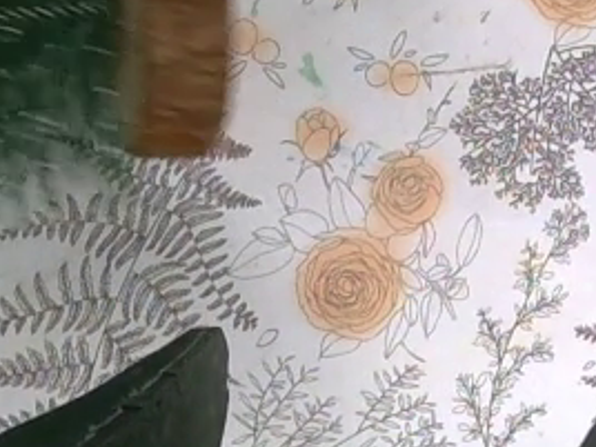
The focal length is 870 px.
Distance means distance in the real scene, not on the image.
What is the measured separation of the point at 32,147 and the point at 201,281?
0.245 ft

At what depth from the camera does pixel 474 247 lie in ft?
1.075

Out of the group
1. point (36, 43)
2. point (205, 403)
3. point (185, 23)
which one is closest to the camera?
point (205, 403)

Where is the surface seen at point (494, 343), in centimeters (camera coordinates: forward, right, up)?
(33.0, 7.6, -4.7)

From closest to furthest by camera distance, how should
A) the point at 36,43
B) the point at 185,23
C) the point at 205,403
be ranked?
the point at 205,403, the point at 185,23, the point at 36,43

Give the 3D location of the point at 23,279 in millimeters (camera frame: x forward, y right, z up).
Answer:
(322, -96, -20)

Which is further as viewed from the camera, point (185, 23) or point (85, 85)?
point (85, 85)

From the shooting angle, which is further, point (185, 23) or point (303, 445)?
point (303, 445)

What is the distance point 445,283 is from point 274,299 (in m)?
0.065

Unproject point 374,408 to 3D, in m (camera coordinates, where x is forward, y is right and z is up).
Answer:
(0.329, 0.030, -0.070)

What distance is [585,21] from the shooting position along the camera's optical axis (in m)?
0.326

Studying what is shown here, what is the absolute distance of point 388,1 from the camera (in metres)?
0.322

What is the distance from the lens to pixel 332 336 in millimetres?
327

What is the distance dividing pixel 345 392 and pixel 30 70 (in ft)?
0.530

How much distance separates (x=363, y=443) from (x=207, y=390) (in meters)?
0.199

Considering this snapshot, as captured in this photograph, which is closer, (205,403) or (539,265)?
(205,403)

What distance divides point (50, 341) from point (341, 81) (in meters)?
0.140

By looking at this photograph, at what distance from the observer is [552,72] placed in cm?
32.6

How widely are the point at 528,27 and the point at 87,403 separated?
26.2 cm

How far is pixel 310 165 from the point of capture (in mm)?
324

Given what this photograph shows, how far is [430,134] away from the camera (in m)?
0.325

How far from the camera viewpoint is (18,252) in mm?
321

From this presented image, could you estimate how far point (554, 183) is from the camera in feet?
1.076
